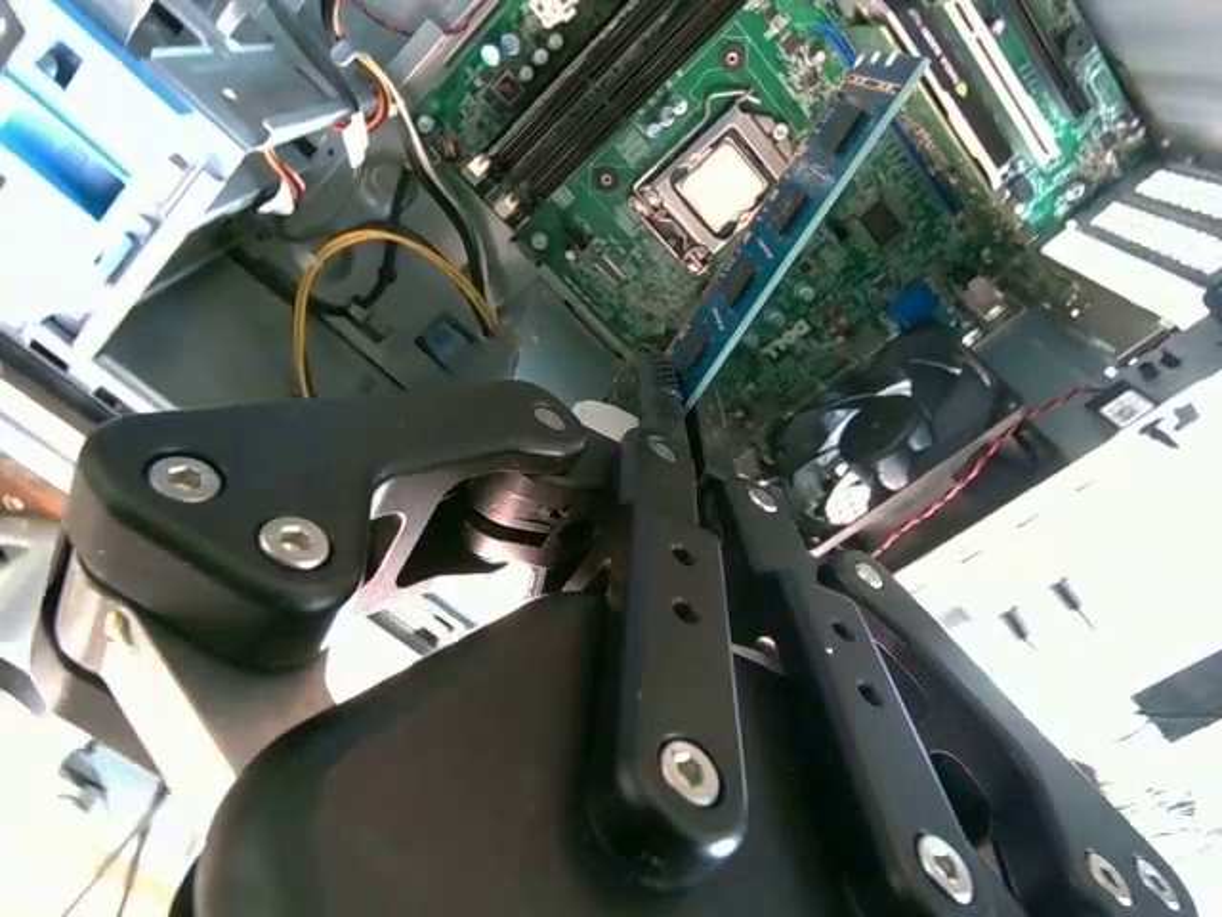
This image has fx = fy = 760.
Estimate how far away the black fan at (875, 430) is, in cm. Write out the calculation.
Actual span ~ 8.9 cm
Endpoints: (795, 489), (976, 359)
Span in pixels = sqrt((976 - 795)**2 + (489 - 359)**2) = 223 px
Depth = focal length * actual span / span in pixels = 760 * 8.9 / 223 = 30.3 cm
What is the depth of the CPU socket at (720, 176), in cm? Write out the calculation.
Actual span ~ 7.2 cm
Endpoints: (660, 237), (776, 121)
Span in pixels = sqrt((776 - 660)**2 + (237 - 121)**2) = 164 px
Depth = focal length * actual span / span in pixels = 760 * 7.2 / 164 = 33.4 cm
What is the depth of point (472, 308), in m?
0.370
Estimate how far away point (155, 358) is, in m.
0.277
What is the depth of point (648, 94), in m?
0.331
